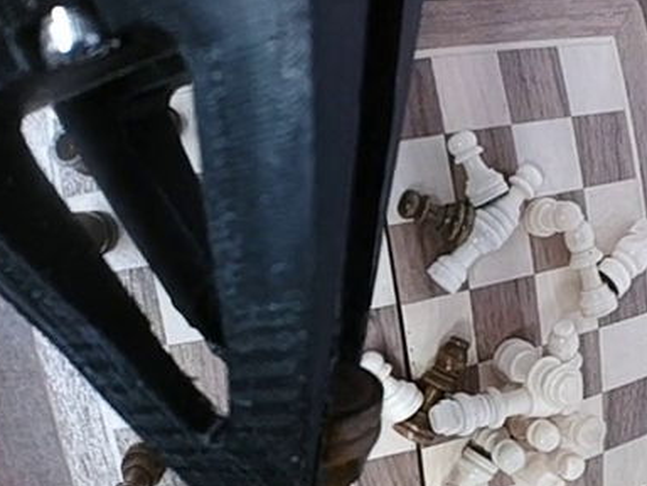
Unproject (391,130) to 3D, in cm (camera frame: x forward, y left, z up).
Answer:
(7.6, -0.9, 1.5)

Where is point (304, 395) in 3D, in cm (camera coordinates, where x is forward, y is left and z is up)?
(5.8, 0.2, -1.6)

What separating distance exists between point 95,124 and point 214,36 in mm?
59

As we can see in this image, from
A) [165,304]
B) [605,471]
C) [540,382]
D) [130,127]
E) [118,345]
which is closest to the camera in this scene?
[118,345]

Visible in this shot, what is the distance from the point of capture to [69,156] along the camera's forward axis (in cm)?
19.9

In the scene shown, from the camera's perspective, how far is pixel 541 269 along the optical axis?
0.224 m

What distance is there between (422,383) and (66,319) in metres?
0.173

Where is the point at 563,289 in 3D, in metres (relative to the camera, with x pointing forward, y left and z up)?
(0.226, -0.101, -0.020)

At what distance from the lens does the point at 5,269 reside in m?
0.059

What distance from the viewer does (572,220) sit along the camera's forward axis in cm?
20.6

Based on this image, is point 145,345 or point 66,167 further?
point 66,167

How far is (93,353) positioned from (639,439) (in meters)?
0.262

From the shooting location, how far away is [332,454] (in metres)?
0.074

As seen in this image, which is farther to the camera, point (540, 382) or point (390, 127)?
point (540, 382)

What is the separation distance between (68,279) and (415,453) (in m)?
0.189

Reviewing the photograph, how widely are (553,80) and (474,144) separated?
52mm

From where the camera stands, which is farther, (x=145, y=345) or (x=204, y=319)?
(x=204, y=319)

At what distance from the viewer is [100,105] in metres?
0.087

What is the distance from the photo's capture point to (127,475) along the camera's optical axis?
0.618 ft

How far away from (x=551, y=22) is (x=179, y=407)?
222mm

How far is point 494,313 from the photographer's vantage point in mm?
222

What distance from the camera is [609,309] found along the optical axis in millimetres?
212

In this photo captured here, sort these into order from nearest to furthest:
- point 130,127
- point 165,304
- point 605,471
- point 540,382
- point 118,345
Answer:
1. point 118,345
2. point 130,127
3. point 540,382
4. point 165,304
5. point 605,471
